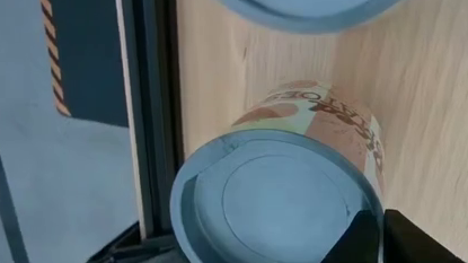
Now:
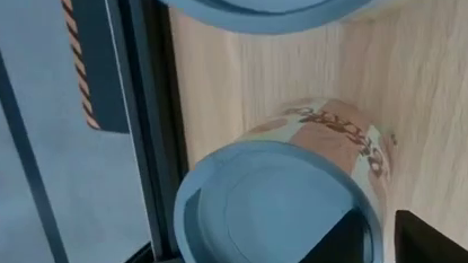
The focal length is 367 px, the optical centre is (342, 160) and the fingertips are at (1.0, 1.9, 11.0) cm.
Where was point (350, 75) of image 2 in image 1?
[343, 70]
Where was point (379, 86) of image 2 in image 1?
[368, 83]
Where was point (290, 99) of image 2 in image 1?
[291, 81]
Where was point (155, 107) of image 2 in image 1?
[157, 84]
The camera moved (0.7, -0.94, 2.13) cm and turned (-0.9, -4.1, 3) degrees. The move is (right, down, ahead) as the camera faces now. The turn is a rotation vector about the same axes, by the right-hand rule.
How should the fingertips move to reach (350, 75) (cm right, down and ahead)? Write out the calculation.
Same point in image 1: (343, 70)
Lens distortion: small
Corrected for the turn = (343, 70) rotated by (0.9, 4.1, -3) degrees = (364, 63)
Disparity in x = 364 − 350 = 14 px
Pixels from centre = 364 − 342 = 22 px
Depth = (focal length × move right − pixels from centre × move ahead) ÷ disparity = (367 × 0.7 − 22 × 2.13) ÷ 14 = (256.9 − 46.86) ÷ 14 = 210.04 ÷ 14 = 15.0 cm
Right of the camera = (x − centre x) × depth ÷ focal length = (350 − 342) × 15.0 ÷ 367 = 0.3 cm
Down from the camera = (y − centre y) × depth ÷ focal length = (75 − 160) × 15.0 ÷ 367 = -3.5 cm
From the fingertips = (right, down, depth) − fingertips = (0.3, -3.5, 15.0) − (1.0, 1.9, 11.0) = (-0.7, -5.4, 4.0) cm
Between the fingers? no
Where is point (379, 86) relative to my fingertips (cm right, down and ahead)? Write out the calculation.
Same point in image 1: (368, 83)
Lens distortion: small
Corrected for the turn = (368, 83) rotated by (0.9, 4.1, -3) degrees = (390, 74)
Disparity in y = 74 − 86 = -12 px
Pixels from centre = 74 − 160 = -86 px
Depth = (focal length × move down − pixels from centre × move ahead) ÷ disparity = (367 × (-0.94) − (-86) × 2.13) ÷ (-12) = (-344.98 − (-183.18)) ÷ (-12) = -161.8 ÷ (-12) = 13.5 cm
Right of the camera = (x − centre x) × depth ÷ focal length = (379 − 342) × 13.5 ÷ 367 = 1.4 cm
Down from the camera = (y − centre y) × depth ÷ focal length = (86 − 160) × 13.5 ÷ 367 = -2.7 cm
From the fingertips = (right, down, depth) − fingertips = (1.4, -2.7, 13.5) − (1.0, 1.9, 11.0) = (0.4, -4.6, 2.5) cm
Between the fingers? no
